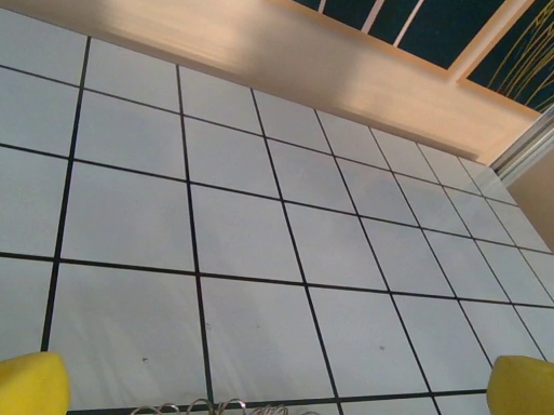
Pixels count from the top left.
How far does the camera sit from the spot at (118, 271)?
About 30 centimetres
The spot at (180, 101) and the spot at (329, 306): which of them is farther from the lens?
The spot at (180, 101)
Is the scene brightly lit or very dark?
Fairly brightly lit
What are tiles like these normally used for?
Covering floors or other surfaces
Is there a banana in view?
No, there isn't.
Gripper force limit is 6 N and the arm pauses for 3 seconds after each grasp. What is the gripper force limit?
The gripper force limit is 6 N.
For this image, is the point at (254, 228) less than 20 centimetres away from the camera?
No
